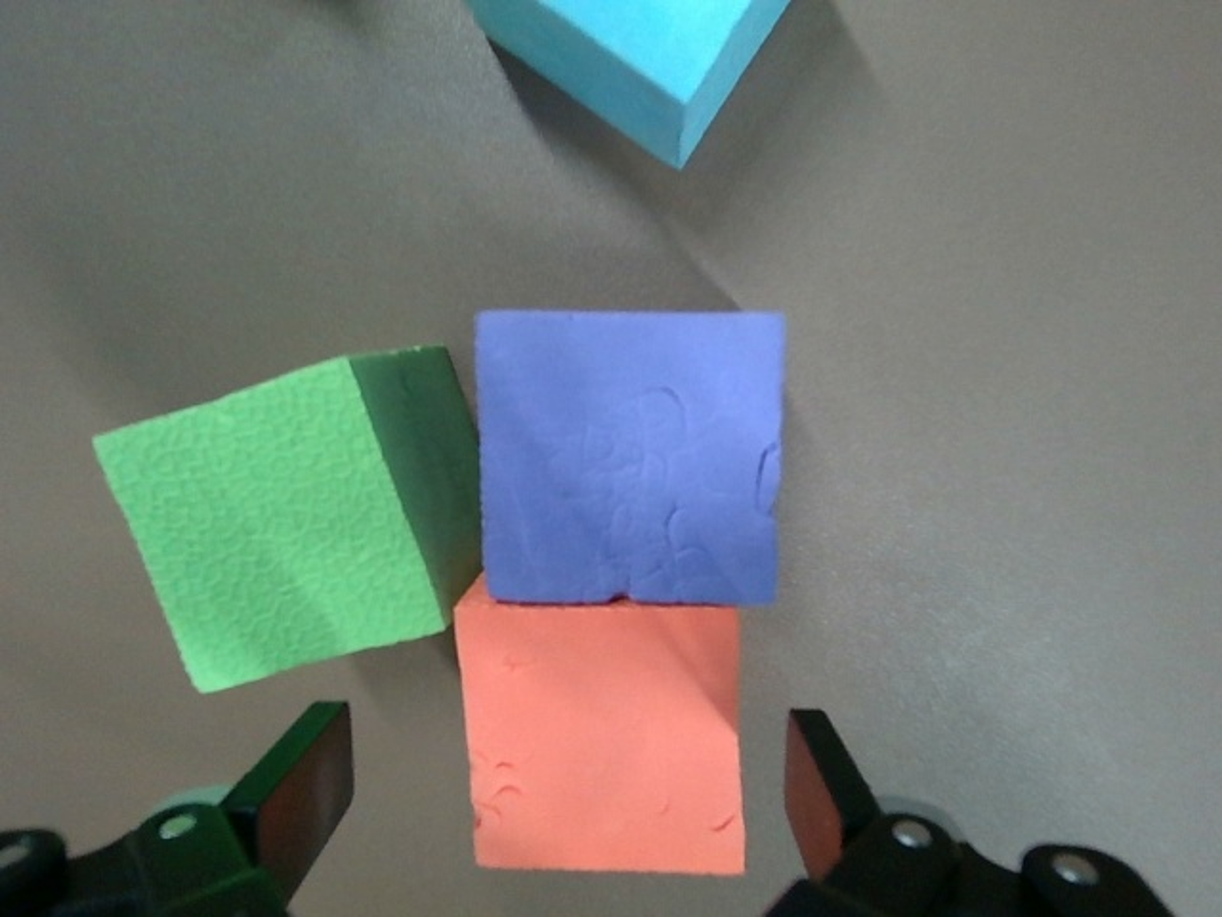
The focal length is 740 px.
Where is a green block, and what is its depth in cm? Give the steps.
Position in the image: (302, 507)
Edge pixels: (267, 383), (354, 650)
Span in pixels = √((354 − 267)² + (650 − 383)²) = 281 px
Real span ≈ 5.7 cm
Depth = focal length × real span / span in pixels = 740 × 5.7 / 281 = 15.0 cm
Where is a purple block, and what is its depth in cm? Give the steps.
Position in the image: (631, 425)
Edge pixels: (482, 456), (780, 459)
Span in pixels = √((780 − 482)² + (459 − 456)²) = 298 px
Real span ≈ 5.7 cm
Depth = focal length × real span / span in pixels = 740 × 5.7 / 298 = 14.2 cm
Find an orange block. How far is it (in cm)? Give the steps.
Position in the image: (600, 705)
Edge pixels: (466, 725), (736, 725)
Span in pixels = 736 − 466 = 270 px
Real span ≈ 5.6 cm
Depth = focal length × real span / span in pixels = 740 × 5.6 / 270 = 15.3 cm
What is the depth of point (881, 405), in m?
0.20
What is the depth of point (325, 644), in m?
0.15
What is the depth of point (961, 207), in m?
0.19
